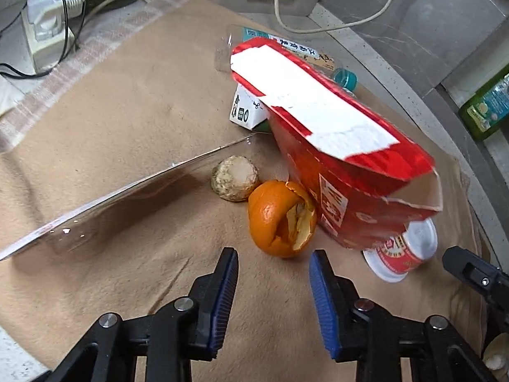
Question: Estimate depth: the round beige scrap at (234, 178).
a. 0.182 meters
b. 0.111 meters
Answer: a

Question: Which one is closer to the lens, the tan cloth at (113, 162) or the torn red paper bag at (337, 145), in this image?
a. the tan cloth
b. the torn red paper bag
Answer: b

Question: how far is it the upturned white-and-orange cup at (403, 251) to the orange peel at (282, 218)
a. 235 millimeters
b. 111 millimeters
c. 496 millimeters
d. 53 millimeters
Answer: b

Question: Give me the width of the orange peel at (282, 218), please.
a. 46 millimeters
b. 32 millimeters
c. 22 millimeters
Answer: a

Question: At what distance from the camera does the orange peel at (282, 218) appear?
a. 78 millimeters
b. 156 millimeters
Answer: b

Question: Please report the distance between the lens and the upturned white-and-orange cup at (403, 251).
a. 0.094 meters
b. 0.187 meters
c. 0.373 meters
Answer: b

